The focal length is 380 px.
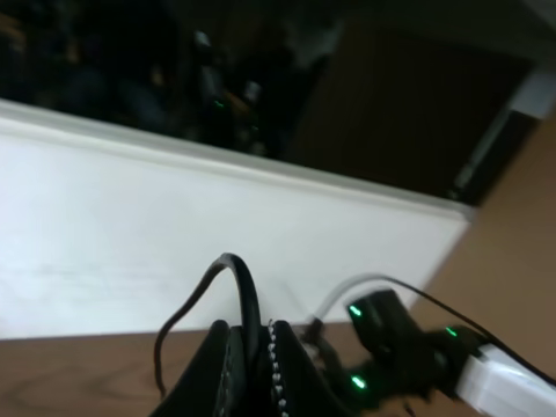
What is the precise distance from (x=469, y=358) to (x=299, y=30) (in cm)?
56.9

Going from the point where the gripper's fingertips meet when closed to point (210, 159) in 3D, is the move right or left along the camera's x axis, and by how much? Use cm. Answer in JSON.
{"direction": "left", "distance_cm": 10.1}

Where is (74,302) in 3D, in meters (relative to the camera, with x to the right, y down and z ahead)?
(-0.337, 0.156, 0.598)

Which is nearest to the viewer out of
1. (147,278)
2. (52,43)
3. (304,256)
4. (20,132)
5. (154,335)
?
(20,132)

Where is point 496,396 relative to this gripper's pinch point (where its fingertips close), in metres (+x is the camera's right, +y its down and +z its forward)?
(0.218, 0.148, 0.281)

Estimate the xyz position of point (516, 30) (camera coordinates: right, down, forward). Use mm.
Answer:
(541, -406, 891)

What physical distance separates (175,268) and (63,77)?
0.355 meters

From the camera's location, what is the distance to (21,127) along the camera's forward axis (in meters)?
0.439

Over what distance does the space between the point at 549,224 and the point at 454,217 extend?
0.649 feet

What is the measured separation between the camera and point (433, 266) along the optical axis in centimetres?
110.2

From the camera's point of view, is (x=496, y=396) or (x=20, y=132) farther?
(x=20, y=132)

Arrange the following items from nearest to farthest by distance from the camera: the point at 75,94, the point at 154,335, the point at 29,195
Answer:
the point at 29,195, the point at 75,94, the point at 154,335

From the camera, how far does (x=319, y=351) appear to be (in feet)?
1.761

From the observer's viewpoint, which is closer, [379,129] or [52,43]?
[52,43]

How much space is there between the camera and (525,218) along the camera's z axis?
948mm

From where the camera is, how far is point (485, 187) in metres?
1.032

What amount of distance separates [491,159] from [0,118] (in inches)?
42.51

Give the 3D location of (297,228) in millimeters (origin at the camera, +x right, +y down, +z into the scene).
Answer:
(36, 40, 754)

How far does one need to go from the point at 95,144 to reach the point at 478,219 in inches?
37.65

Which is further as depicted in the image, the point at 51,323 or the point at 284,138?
the point at 284,138

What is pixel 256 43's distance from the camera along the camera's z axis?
2.139ft

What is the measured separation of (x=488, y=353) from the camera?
0.401 m

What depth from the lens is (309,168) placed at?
2.706 feet

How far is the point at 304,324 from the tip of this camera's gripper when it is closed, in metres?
0.896

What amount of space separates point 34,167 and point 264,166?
1.175 ft

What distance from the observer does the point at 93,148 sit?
489mm

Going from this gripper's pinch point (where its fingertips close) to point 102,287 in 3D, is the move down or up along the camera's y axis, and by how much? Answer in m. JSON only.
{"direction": "down", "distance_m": 0.099}
